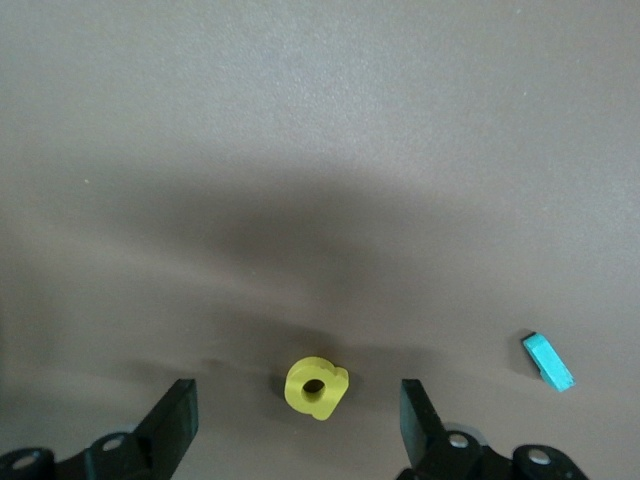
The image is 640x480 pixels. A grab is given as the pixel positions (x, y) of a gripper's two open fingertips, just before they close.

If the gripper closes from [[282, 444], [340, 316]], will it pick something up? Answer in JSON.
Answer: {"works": true}

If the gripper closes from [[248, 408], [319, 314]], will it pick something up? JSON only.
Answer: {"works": false, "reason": "slips"}

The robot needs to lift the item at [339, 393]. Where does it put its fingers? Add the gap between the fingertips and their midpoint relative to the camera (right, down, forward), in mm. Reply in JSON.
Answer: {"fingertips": [[266, 361], [358, 405]], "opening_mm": 47, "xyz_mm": [-4, 62, 172]}

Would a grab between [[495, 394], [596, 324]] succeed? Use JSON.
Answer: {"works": true}

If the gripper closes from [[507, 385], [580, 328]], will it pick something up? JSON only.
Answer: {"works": true}

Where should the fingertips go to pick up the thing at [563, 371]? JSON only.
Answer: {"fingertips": [[512, 375], [573, 339]]}

